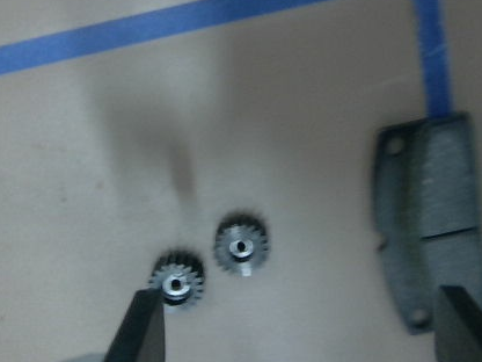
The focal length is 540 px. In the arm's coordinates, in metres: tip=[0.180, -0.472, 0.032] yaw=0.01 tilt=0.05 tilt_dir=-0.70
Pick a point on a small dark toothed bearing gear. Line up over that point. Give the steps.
Small dark toothed bearing gear: at (241, 246)
Spot straight below the gripper: (283, 244)
Error right in the image ≈ -0.016 m
Error up in the image ≈ 0.001 m
Image right, in the arm's axes = (cos(yaw), sin(yaw)) = (cos(0.01), sin(0.01)) = (1.000, 0.010)
Image up, in the arm's axes = (-sin(yaw), cos(yaw)) = (-0.010, 1.000)
Move = error right × image right + error up × image up = -0.016 × (1.000, 0.010) + 0.001 × (-0.010, 1.000) = (-0.016, 0.001) m
Target = tip + move = (0.180, -0.472) + (-0.016, 0.001) = (0.164, -0.471) m
Length of the move = √((-0.016)² + 0.001²) = 0.016 m
Lined up already (within 0.02 m)? 0.016 < 0.02, so yes
